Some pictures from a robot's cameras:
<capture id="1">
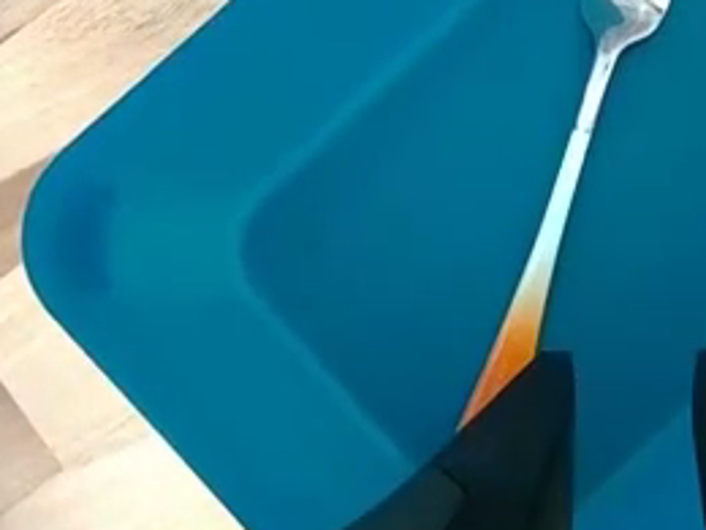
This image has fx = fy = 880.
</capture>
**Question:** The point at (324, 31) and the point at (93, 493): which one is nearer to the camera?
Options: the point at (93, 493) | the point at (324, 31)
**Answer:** the point at (324, 31)

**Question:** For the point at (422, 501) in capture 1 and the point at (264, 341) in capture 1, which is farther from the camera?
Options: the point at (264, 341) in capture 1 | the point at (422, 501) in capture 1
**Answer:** the point at (264, 341) in capture 1

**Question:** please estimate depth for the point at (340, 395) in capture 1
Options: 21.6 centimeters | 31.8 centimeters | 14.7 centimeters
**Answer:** 21.6 centimeters

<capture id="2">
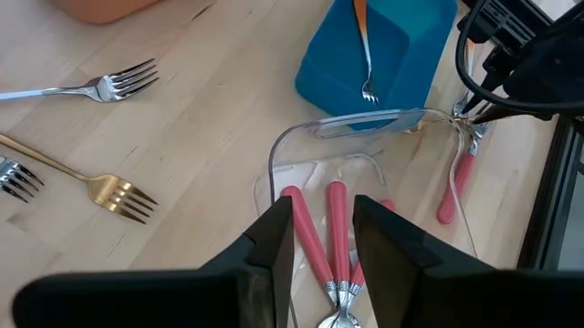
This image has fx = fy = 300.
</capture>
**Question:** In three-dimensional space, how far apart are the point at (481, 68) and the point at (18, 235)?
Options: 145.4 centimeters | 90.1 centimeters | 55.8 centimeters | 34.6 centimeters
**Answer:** 55.8 centimeters

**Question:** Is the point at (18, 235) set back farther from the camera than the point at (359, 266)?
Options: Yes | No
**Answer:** No

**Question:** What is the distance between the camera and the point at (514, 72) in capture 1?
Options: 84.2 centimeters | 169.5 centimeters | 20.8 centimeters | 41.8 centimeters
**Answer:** 20.8 centimeters

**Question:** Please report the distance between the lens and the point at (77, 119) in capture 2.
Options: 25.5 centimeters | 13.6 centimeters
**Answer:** 25.5 centimeters

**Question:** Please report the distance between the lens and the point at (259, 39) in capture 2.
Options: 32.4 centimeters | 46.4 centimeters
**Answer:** 32.4 centimeters

